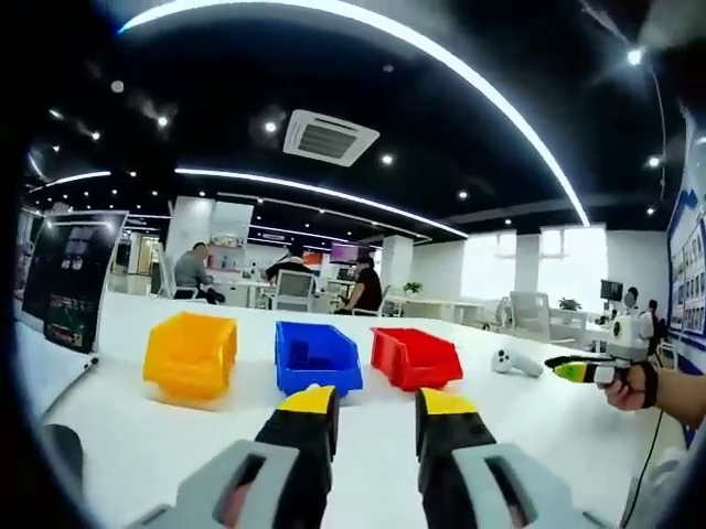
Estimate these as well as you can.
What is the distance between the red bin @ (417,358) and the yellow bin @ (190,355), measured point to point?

roughly 0.43 m

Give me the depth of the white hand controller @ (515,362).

roughly 0.43 m

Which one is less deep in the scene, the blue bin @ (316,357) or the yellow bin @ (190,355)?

the yellow bin

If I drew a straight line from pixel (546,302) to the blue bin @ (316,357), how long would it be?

roughly 1.55 m

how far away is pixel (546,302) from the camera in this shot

roughly 1.24 m

